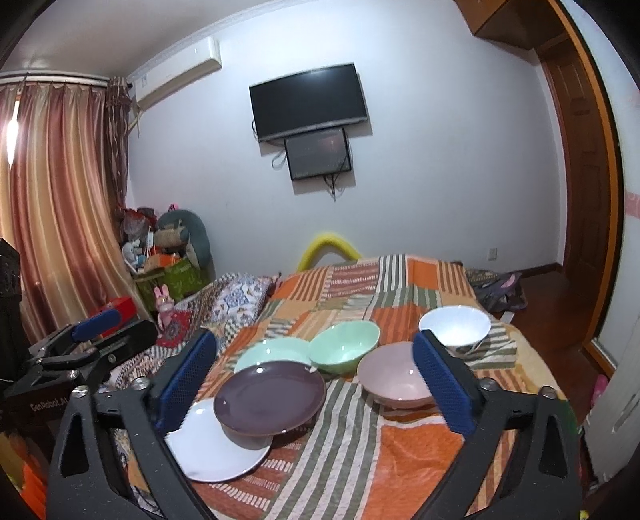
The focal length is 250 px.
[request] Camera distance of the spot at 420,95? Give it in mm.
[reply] 1265
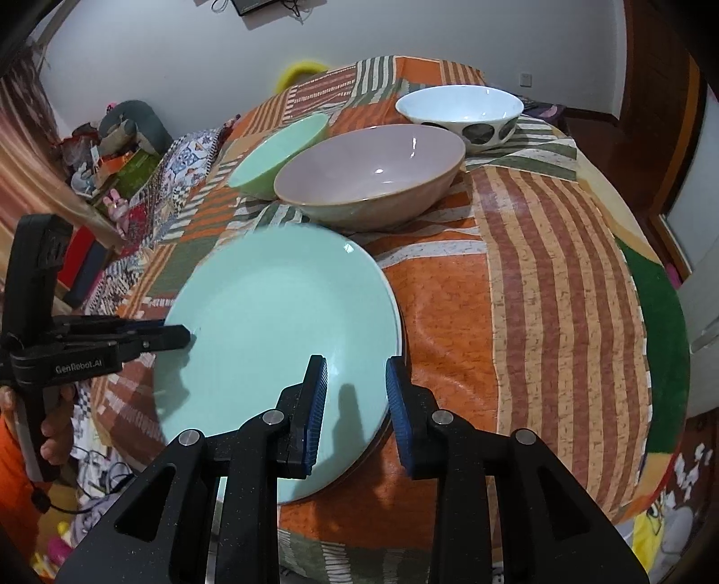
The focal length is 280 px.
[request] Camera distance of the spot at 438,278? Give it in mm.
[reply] 167
